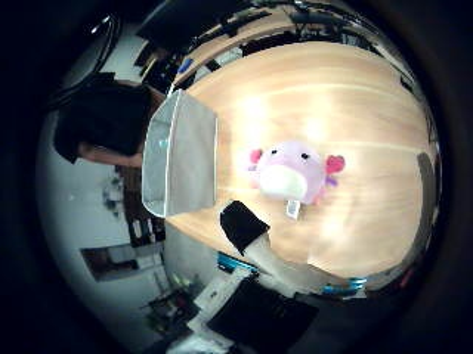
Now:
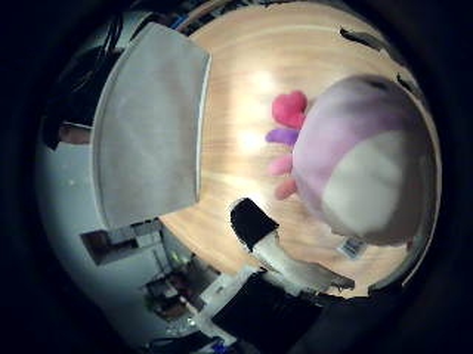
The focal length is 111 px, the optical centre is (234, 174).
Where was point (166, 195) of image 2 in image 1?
[200, 199]
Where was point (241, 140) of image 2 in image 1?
[238, 170]
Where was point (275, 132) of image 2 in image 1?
[249, 168]
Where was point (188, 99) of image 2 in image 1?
[209, 148]
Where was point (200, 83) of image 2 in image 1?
[214, 136]
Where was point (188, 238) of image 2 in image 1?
[205, 235]
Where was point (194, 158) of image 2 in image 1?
[213, 180]
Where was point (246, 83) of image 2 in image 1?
[239, 140]
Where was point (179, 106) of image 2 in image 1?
[205, 152]
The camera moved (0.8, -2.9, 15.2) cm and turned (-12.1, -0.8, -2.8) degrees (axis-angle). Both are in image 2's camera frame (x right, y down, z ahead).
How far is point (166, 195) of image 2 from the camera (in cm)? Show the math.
Same point in image 1: (200, 199)
Lens distortion: too large to triangulate
Depth by eye ≈ 14.2 cm
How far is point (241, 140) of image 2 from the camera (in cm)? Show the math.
Same point in image 1: (238, 170)
Lens distortion: small
Without the rotation = (238, 170) rotated by (12.1, 0.8, 2.8) degrees = (240, 146)
Parallax in y = 146 − 140 = 6 px, too small to triangulate
Depth by eye ≈ 14.1 cm
